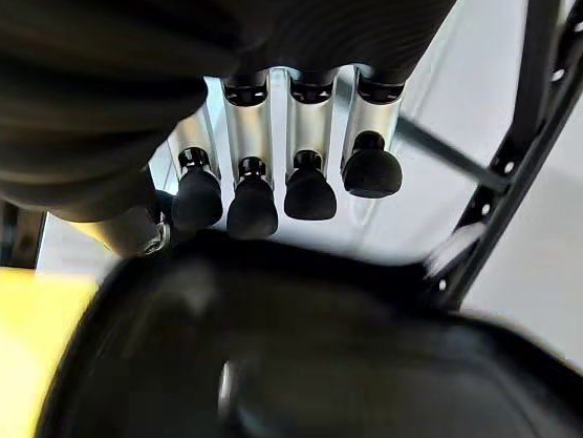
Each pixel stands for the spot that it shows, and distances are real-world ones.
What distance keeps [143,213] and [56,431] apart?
0.155m

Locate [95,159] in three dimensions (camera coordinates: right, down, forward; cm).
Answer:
(-3.5, -1.1, 5.8)

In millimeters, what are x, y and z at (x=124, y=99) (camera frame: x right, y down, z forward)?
(-26, -19, 51)

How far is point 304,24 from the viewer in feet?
0.230

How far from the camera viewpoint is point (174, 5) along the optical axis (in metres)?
0.047

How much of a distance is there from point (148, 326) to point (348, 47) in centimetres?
20.4

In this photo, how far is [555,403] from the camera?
0.792ft

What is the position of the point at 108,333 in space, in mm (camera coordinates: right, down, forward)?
(-114, 71, 202)

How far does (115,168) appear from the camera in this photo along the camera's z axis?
6.3 cm

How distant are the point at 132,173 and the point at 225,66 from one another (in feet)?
0.096

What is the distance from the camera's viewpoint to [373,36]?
0.248ft

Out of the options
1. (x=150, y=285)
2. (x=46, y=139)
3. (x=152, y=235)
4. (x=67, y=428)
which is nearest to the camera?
(x=46, y=139)

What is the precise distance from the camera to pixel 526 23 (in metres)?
0.218

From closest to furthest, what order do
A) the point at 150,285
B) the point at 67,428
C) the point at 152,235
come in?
the point at 152,235 < the point at 67,428 < the point at 150,285

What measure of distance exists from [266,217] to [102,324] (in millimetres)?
150

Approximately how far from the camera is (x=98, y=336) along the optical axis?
0.649 feet

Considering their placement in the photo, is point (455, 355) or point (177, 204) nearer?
point (177, 204)

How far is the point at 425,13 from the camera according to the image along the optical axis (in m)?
0.071

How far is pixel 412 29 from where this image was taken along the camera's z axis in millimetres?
75

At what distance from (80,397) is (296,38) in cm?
20.8

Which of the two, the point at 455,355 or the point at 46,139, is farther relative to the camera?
the point at 455,355

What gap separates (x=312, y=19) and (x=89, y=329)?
0.211 m

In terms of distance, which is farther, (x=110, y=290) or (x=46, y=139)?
(x=110, y=290)
